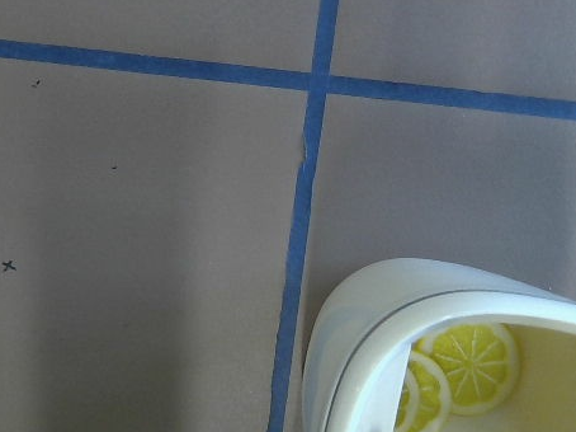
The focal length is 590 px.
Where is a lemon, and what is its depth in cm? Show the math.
Pixel: (476, 355)
Edges: (447, 379), (514, 344)
Apparent span = sqrt((514 - 447)^2 + (379 - 344)^2) = 76 px
True span ≈ 4.2 cm
Distance = focal length * true span / apparent span = 590 * 4.2 / 76 = 32.6 cm
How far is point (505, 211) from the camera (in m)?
0.334
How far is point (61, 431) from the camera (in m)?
0.355
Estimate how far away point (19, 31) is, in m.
0.335
